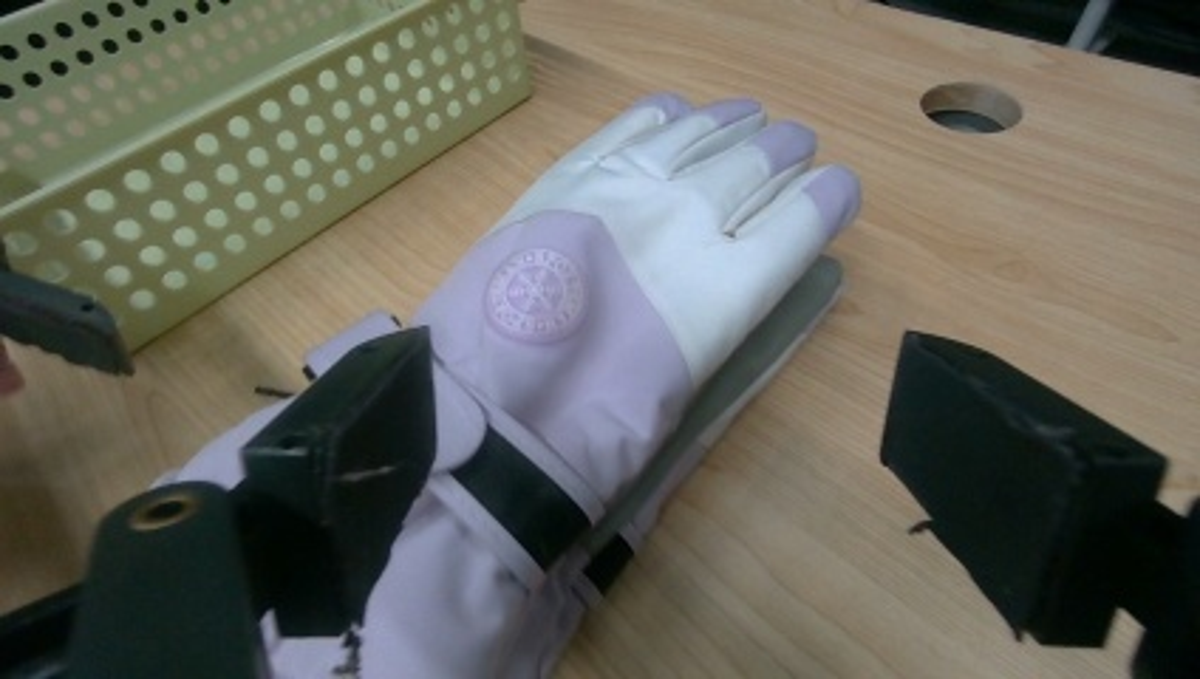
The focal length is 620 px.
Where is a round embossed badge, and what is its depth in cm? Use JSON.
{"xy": [536, 289], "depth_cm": 17.2}
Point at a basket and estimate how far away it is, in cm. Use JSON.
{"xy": [213, 120], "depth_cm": 25.2}
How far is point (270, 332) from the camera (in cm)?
28.0
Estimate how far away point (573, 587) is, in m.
0.175
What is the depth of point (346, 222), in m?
0.324
